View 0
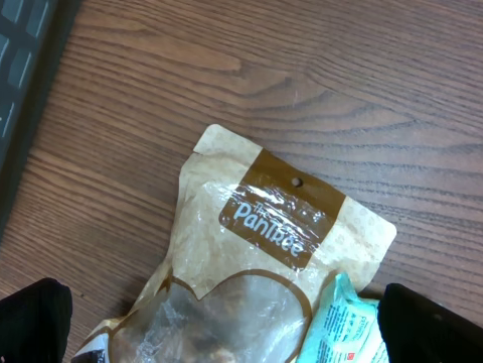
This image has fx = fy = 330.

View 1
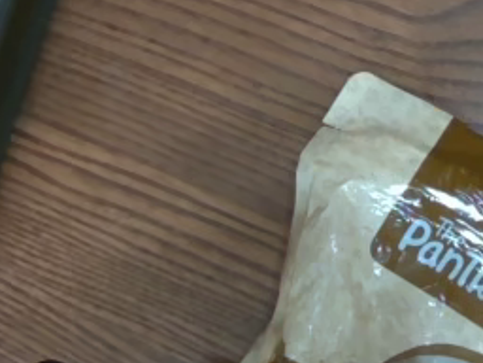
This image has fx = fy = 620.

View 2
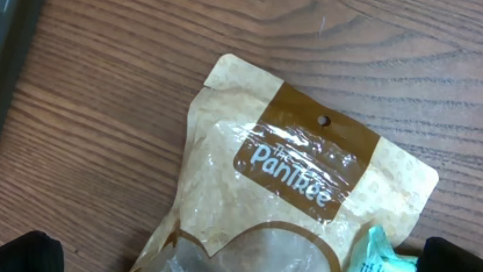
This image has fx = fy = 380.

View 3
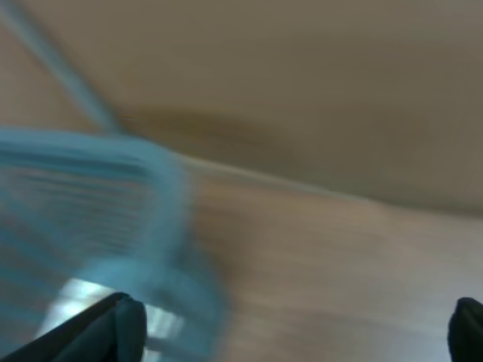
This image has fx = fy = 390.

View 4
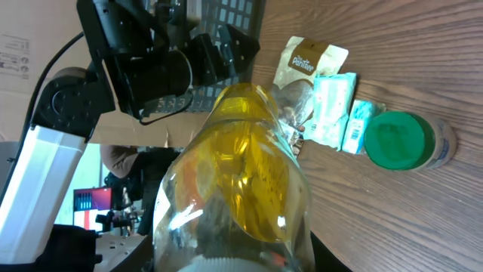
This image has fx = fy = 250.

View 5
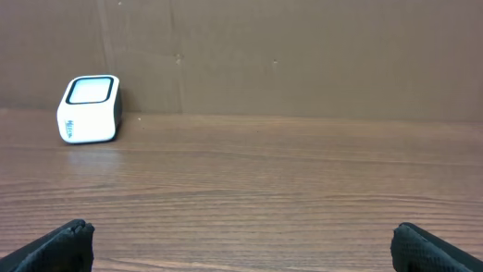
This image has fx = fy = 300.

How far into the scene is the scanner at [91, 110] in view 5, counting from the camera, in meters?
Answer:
0.504
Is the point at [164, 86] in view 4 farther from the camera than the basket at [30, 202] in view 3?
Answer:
no
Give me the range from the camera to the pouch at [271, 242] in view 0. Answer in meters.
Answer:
0.226
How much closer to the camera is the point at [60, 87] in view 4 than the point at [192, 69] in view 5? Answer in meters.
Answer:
0.355
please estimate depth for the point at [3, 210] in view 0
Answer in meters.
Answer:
0.248
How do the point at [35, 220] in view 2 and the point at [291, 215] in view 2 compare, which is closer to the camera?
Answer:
point at [291, 215] in view 2
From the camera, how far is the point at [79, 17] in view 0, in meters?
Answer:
0.260
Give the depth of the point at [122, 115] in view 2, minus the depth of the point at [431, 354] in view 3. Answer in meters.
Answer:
-0.170
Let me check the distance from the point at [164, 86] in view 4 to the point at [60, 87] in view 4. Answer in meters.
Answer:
0.111
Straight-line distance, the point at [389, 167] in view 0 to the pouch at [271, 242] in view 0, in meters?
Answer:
0.100
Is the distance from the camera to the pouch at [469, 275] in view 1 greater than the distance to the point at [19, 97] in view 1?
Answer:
no
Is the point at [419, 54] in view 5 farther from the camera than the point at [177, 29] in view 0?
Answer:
yes
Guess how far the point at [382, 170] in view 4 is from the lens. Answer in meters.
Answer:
0.356
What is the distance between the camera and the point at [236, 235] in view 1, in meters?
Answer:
0.263
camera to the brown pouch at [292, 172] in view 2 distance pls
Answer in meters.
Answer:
0.224
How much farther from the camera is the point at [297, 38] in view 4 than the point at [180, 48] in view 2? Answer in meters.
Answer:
0.259
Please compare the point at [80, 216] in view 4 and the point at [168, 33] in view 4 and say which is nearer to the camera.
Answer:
point at [168, 33] in view 4
